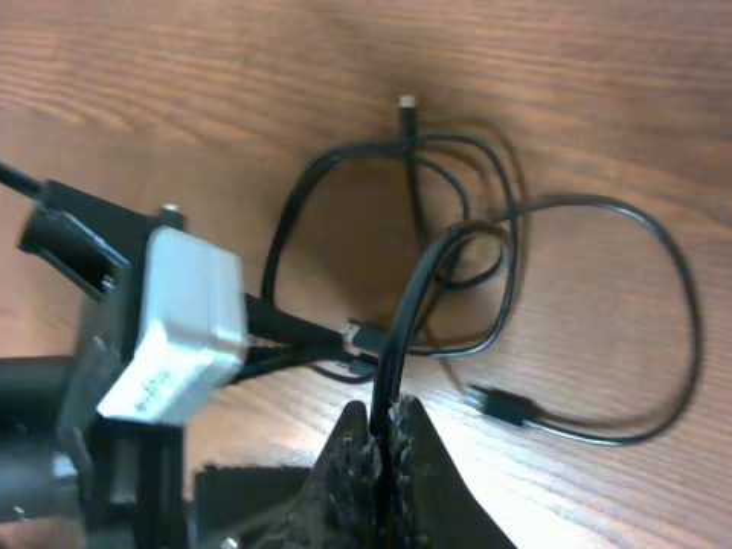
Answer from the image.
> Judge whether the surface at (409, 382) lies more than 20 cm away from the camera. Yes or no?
yes
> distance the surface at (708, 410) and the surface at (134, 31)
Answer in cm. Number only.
50.3
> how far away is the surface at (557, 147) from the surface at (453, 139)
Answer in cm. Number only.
6.3
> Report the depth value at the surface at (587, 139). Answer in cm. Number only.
28.5
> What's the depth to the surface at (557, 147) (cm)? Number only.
29.1
